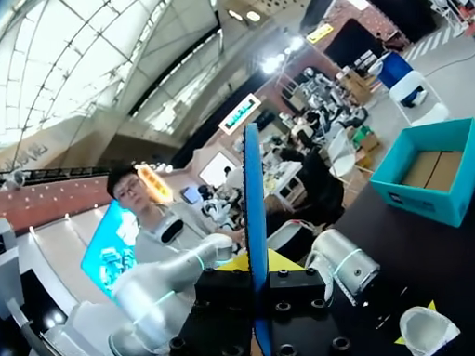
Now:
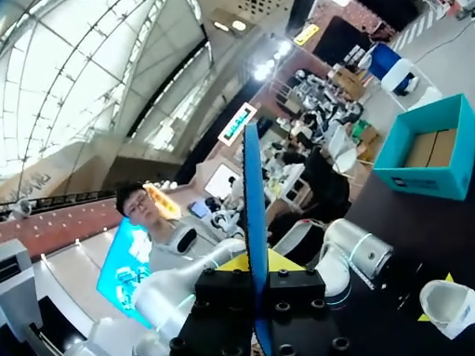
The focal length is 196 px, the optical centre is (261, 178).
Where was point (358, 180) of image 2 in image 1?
[353, 186]
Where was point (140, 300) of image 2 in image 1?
[121, 291]
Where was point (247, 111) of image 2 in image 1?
[251, 102]
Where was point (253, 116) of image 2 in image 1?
[256, 108]
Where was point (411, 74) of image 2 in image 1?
[420, 87]
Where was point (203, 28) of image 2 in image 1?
[216, 15]
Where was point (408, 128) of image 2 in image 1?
[412, 144]
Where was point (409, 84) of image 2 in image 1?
[417, 96]
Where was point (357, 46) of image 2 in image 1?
[369, 52]
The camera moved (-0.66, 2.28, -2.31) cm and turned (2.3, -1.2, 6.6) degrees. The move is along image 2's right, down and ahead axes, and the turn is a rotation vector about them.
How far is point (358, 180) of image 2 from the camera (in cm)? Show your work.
Match in image 1: (353, 186)
Lens distortion: too large to triangulate
Depth ≈ 237.2 cm
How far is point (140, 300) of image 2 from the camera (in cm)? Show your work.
Match in image 1: (121, 291)
Lens distortion: too large to triangulate
Depth ≈ 28.5 cm
